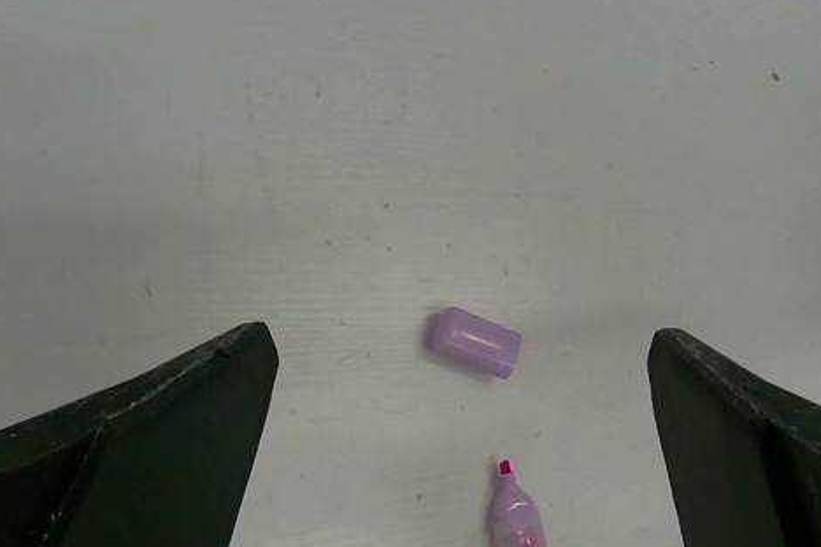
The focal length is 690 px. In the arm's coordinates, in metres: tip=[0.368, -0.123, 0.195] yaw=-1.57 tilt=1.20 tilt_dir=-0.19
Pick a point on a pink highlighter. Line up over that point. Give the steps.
Pink highlighter: pixel (514, 512)
Where the gripper would land: (303, 397)
Gap right in the image ≈ 0.099 m
Gap up in the image ≈ -0.050 m
Image right, in the arm's axes = (cos(yaw), sin(yaw)) = (cos(-1.57), sin(-1.57)) = (0.001, -1.000)
Image up, in the arm's axes = (-sin(yaw), cos(yaw)) = (1.000, 0.001)
Move = gap right · image right + gap up · image up = 0.099 · (0.001, -1.000) + (-0.050) · (1.000, 0.001) = (-0.050, -0.099) m
Target = tip + move = (0.368, -0.123) + (-0.050, -0.099) = (0.318, -0.222) m
Distance to move = √((-0.050)² + (-0.099)²) = 0.111 m
Lined up before the move (within 0.02 m)? 0.111 ≥ 0.02, so no
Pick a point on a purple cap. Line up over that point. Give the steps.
Purple cap: pixel (467, 337)
Where the gripper would land: (303, 397)
Gap right in the image ≈ 0.070 m
Gap up in the image ≈ 0.029 m
Image right, in the arm's axes = (cos(yaw), sin(yaw)) = (cos(-1.57), sin(-1.57)) = (0.001, -1.000)
Image up, in the arm's axes = (-sin(yaw), cos(yaw)) = (1.000, 0.001)
Move = gap right · image right + gap up · image up = 0.070 · (0.001, -1.000) + 0.029 · (1.000, 0.001) = (0.029, -0.070) m
Target = tip + move = (0.368, -0.123) + (0.029, -0.070) = (0.397, -0.193) m
Distance to move = √(0.029² + (-0.070)²) = 0.076 m
Lined up before the move (within 0.02 m)? 0.076 ≥ 0.02, so no
